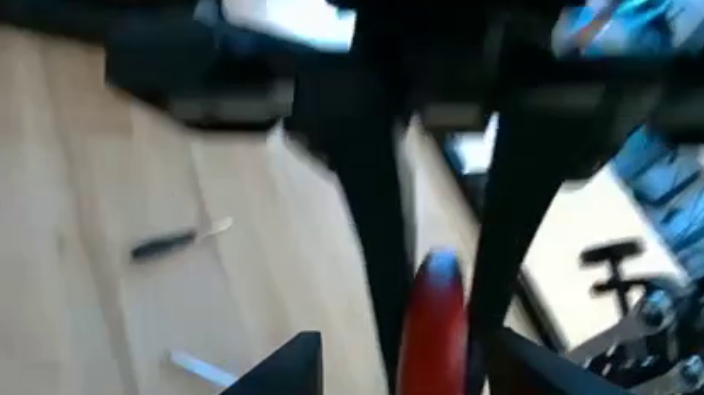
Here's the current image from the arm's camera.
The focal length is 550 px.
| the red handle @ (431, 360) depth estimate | 12 cm |
